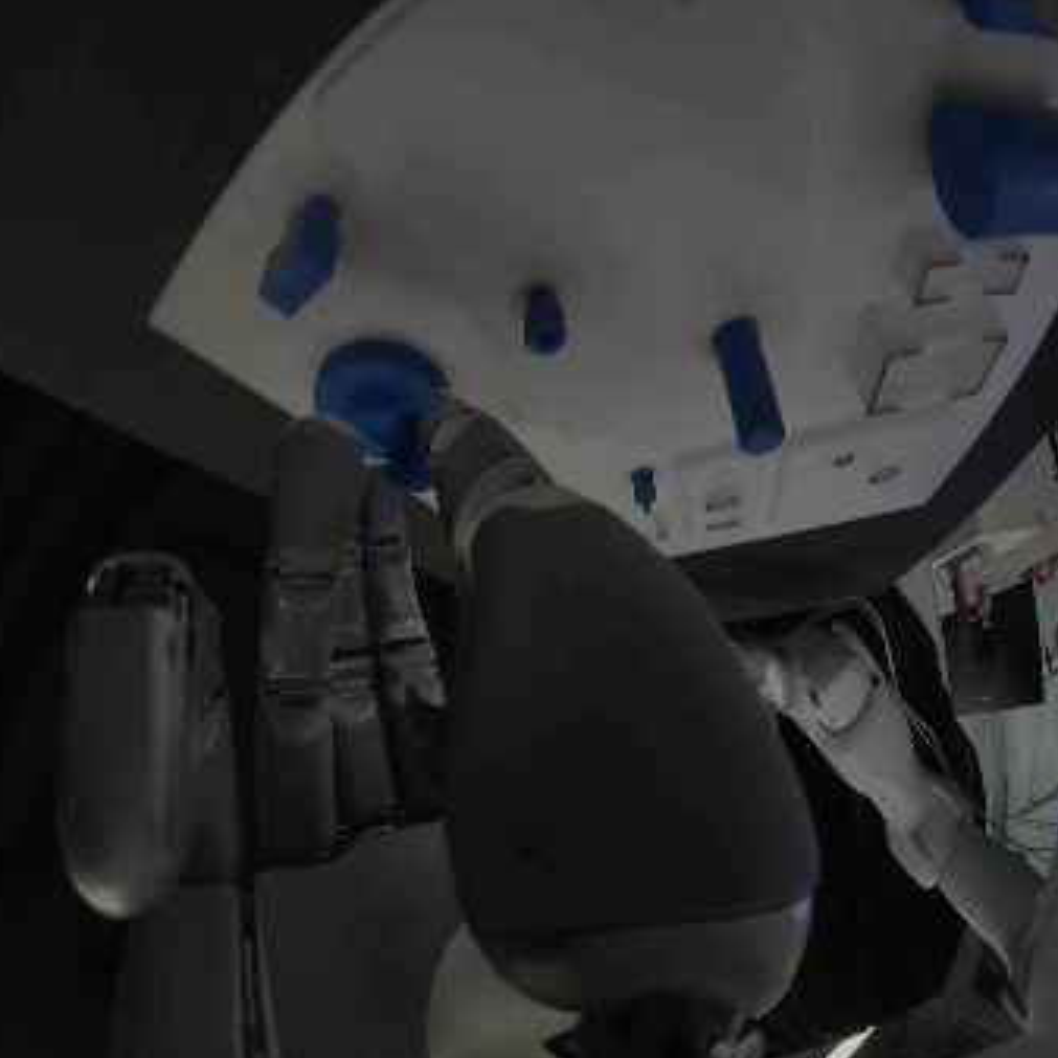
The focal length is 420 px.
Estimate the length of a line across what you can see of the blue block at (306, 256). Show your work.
Real size ≈ 3.0 cm
Endpoints: (276, 306), (337, 207)
Size in the image = sqrt((337 - 276)^2 + (306 - 207)^2) = 116 px
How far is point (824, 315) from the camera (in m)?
0.123
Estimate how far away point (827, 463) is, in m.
0.201
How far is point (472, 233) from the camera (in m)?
0.102
